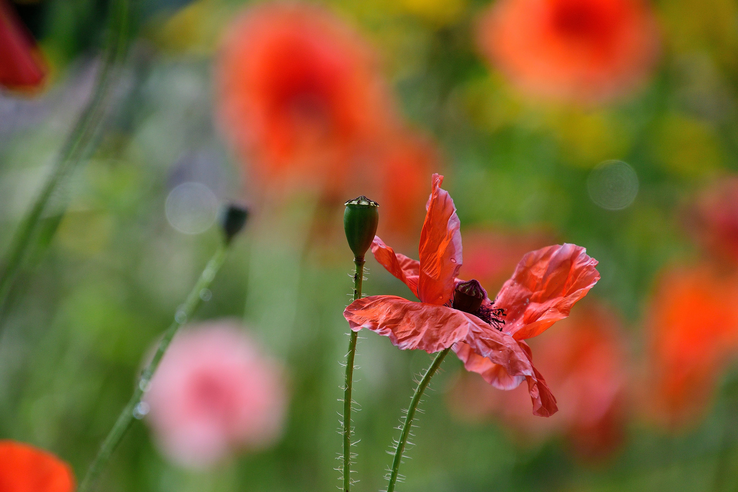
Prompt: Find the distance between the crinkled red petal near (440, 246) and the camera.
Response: I'd estimate 251 mm.

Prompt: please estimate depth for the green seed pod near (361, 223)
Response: Close to 238 mm.

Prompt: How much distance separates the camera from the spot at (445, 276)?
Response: Close to 249 mm.

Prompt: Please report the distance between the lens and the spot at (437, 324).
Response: It's about 236 mm away.

